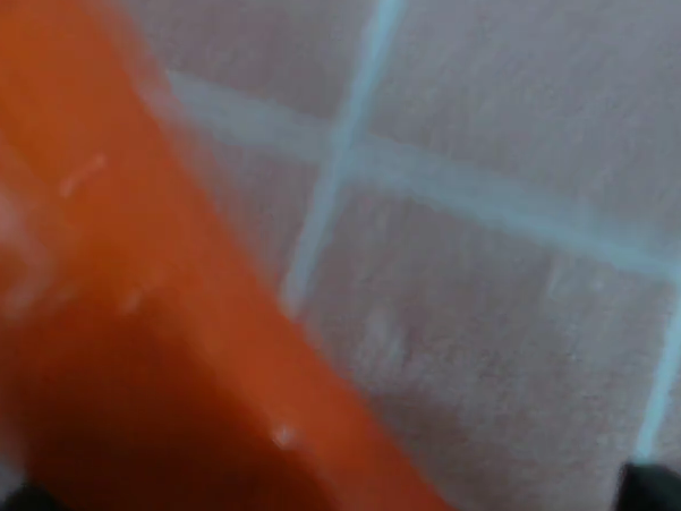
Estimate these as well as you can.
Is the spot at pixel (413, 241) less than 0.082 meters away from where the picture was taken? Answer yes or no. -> no
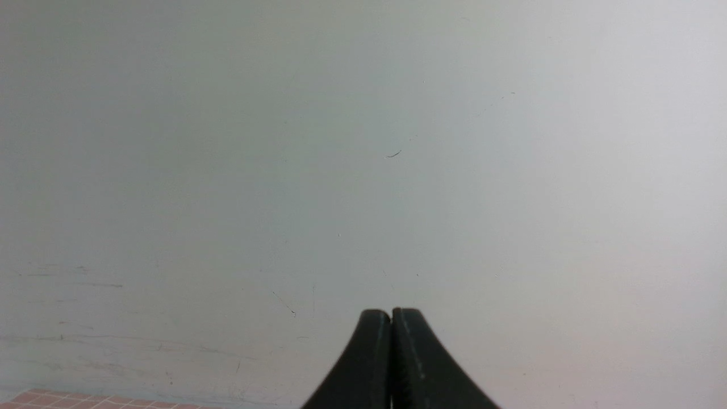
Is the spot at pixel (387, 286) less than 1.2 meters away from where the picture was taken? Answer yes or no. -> yes
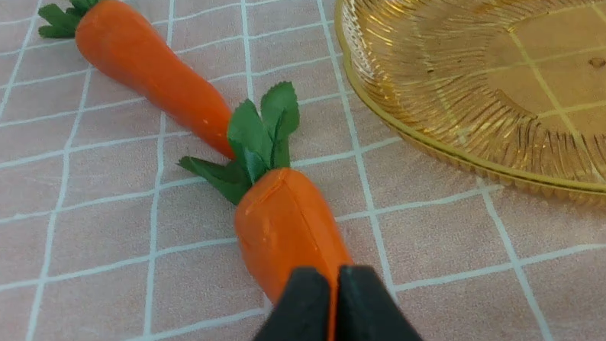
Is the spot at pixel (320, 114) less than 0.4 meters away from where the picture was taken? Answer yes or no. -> yes
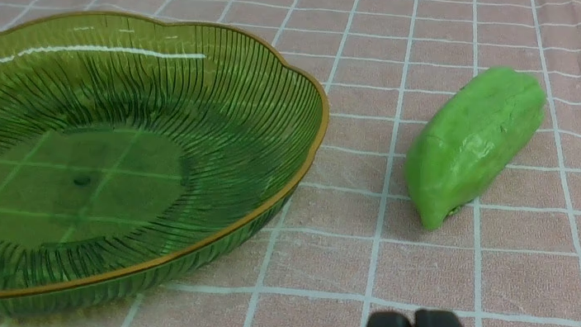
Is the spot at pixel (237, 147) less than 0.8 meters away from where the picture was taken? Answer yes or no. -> yes
